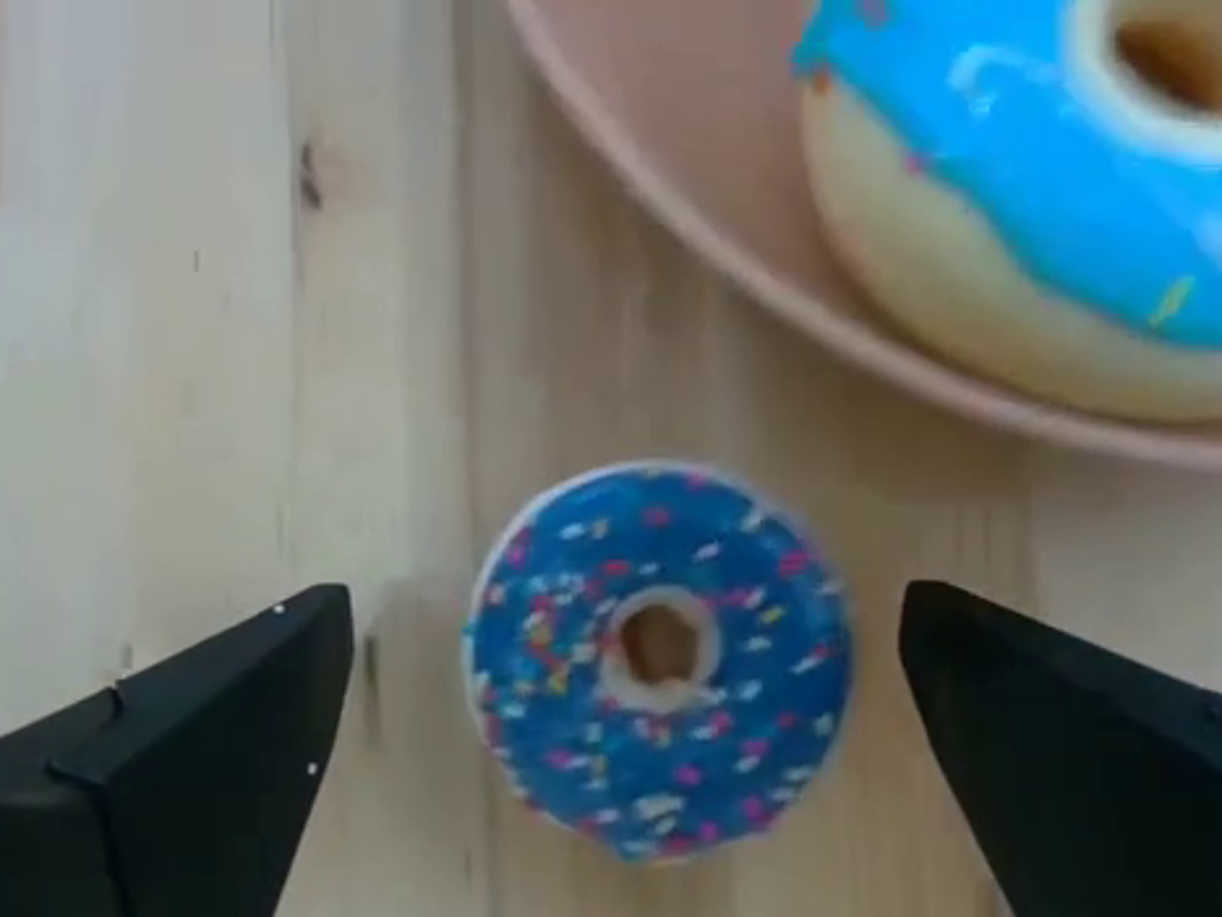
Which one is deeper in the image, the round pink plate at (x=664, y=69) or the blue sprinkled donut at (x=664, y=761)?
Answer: The round pink plate.
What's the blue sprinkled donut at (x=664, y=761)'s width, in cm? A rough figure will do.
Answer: Approximately 4 cm.
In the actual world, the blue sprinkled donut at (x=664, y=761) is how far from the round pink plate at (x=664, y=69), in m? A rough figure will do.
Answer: Approximately 0.10 m.
